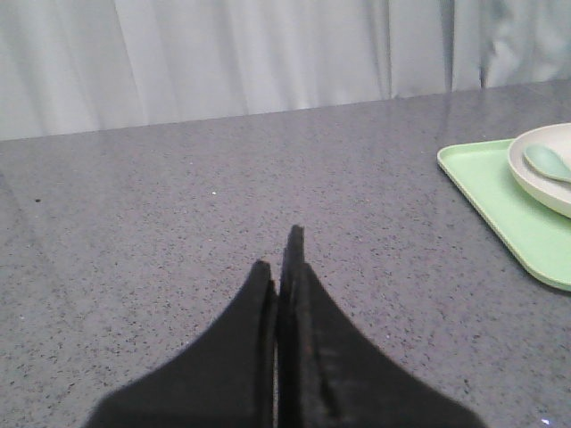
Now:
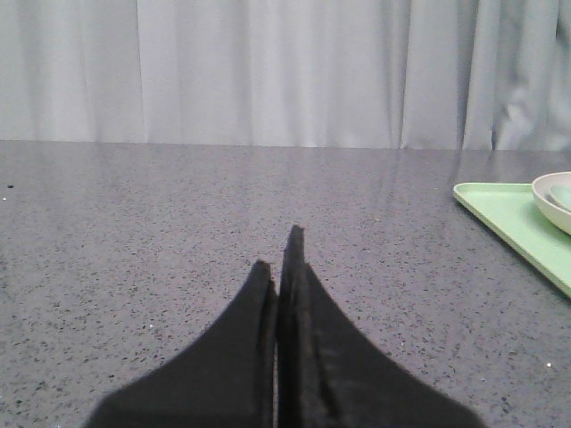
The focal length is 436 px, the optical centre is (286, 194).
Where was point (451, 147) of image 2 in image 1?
[441, 90]
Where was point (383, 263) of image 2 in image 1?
[373, 252]
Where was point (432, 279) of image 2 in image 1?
[414, 265]
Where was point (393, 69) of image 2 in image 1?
[376, 21]
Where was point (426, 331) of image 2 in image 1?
[408, 321]
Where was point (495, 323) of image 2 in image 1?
[465, 306]
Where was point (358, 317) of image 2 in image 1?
[352, 314]
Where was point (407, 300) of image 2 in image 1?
[393, 291]
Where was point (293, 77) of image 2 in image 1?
[278, 42]
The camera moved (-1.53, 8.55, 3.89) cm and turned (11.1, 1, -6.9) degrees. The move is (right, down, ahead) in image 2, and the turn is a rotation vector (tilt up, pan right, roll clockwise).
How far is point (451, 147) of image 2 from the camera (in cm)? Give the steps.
In image 1: (441, 90)
Lens distortion: small
Corrected for the turn = (441, 90) rotated by (-11.1, -1, 6.9) degrees = (435, 195)
Disparity in y = 195 − 147 = 48 px
Pixels from centre = 195 − 194 = 1 px
Depth = (focal length × move down − pixels from centre × move ahead) / disparity = (436 × 8.55 − 1 × 3.89) / 48 = (3727.8 − 3.89) / 48 = 3723.91 / 48 = 77.6 cm
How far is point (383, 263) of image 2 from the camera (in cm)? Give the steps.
In image 1: (373, 252)
Lens distortion: small
Corrected for the turn = (373, 252) rotated by (-11.1, -1, 6.9) degrees = (356, 351)
Disparity in y = 351 − 263 = 88 px
Pixels from centre = 351 − 194 = 157 px
Depth = (focal length × move down − pixels from centre × move ahead) / disparity = (436 × 8.55 − 157 × 3.89) / 88 = (3727.8 − 610.73) / 88 = 3117.07 / 88 = 35.4 cm
